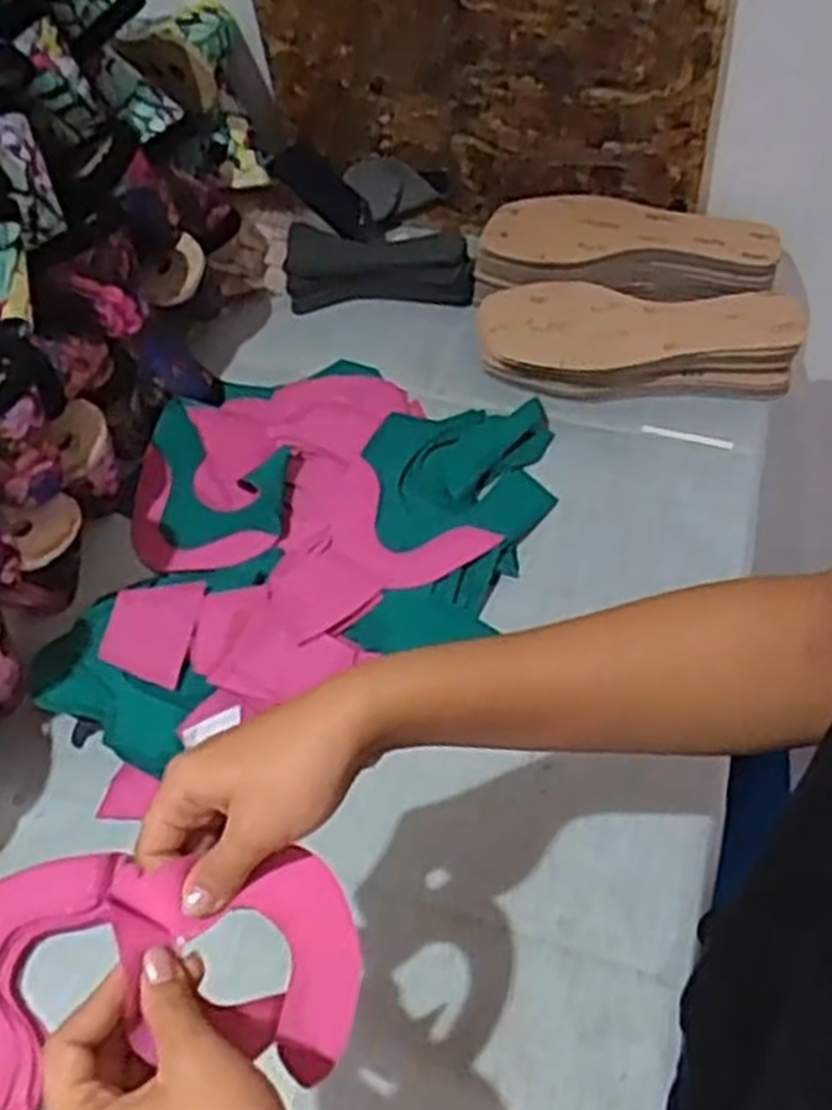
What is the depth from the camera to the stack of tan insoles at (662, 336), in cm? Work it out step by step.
Opposite edges: (478, 340), (805, 340)
Actual size across the view ≈ 26.2 cm
Size in pixels = 805 - 478 = 327 px
Focal length ≈ 1000 px
Depth = focal length · actual size / size in pixels = 1000 · 26.2 / 327 = 80.1 cm
